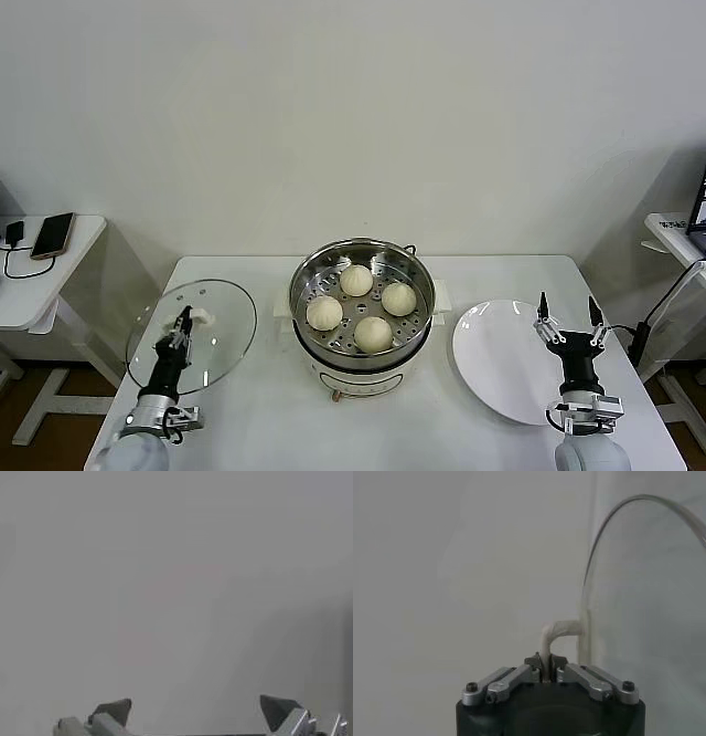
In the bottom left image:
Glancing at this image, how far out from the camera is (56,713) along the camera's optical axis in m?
0.501

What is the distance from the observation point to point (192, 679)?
1.799 ft

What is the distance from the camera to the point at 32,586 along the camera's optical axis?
0.523 meters

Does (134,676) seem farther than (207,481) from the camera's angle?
No

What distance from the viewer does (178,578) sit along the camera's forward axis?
0.571 m

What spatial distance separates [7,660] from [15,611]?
0.232 feet

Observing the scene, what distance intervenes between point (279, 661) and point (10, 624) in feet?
1.401

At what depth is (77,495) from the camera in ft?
1.811

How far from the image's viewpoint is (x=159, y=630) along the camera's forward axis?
55.1 centimetres

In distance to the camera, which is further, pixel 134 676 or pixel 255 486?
pixel 255 486

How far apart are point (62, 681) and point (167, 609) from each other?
7.49 inches

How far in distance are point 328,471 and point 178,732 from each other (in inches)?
21.34

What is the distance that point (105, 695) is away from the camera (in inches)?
20.41

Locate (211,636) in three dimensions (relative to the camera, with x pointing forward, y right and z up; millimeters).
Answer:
(566, 57, -55)

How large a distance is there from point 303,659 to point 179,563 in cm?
27.0

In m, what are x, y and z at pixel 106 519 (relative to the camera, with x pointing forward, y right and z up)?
(0.559, -0.108, 0.130)

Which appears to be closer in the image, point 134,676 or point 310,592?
point 134,676

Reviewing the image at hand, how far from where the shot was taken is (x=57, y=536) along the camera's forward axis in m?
0.541

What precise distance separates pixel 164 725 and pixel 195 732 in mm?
50

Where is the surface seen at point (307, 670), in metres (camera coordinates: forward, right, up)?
(0.593, 0.229, -0.117)

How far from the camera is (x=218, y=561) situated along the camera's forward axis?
1.937 feet
